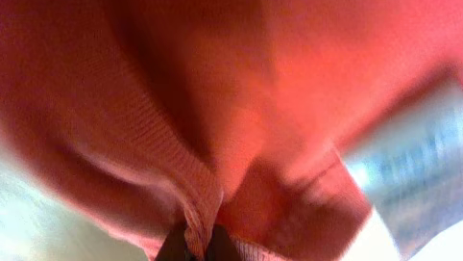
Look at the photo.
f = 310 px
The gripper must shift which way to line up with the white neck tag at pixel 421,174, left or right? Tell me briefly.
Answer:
Going by the photo, right.
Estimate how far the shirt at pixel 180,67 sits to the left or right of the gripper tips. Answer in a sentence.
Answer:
It's 7 mm to the left.
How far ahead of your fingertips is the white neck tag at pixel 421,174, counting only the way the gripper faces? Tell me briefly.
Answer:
Approximately 31 mm.
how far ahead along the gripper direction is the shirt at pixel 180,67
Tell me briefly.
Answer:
About 47 mm.
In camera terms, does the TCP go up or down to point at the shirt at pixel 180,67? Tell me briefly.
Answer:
Should be up.
